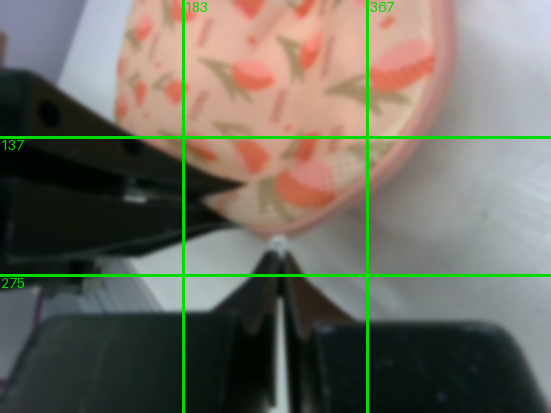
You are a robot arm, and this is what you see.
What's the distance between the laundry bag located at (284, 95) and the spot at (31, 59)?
The distance is about 56.9 cm.
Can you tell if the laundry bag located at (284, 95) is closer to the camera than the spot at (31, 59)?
yep
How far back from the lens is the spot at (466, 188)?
That's 16.8 cm.
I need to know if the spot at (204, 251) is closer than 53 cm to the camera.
yep
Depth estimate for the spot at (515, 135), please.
The depth is 15.9 cm.
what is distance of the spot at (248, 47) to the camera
The depth is 21.2 cm.
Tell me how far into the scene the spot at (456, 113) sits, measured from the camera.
Close to 17.6 cm.
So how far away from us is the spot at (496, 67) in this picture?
I'd say 16.7 cm.
